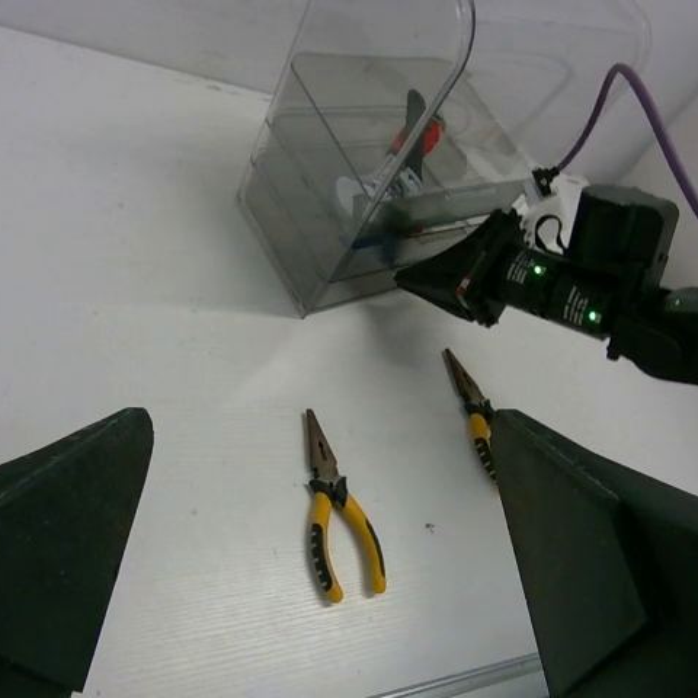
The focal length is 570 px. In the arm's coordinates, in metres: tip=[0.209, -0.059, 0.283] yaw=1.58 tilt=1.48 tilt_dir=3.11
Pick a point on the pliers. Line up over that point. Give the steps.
Pliers: at (330, 487)
Going straight down, the gripper lands at: (155, 608)
Gap right in the picture ≈ 0.121 m
Gap up in the picture ≈ 0.099 m
Picture right, in the arm's axes = (cos(yaw), sin(yaw)) = (cos(1.58), sin(1.58)) = (-0.009, 1.000)
Picture up, in the arm's axes = (-sin(yaw), cos(yaw)) = (-1.000, -0.009)
Move = gap right × picture right + gap up × picture up = 0.121 × (-0.009, 1.000) + 0.099 × (-1.000, -0.009) = (-0.100, 0.120) m
Target = tip + move = (0.209, -0.059) + (-0.100, 0.120) = (0.109, 0.061) m
Length of the move = √((-0.100)² + 0.120²) = 0.156 m
Lined up to begin with (within 0.02 m)? 0.156 ≥ 0.02, so no
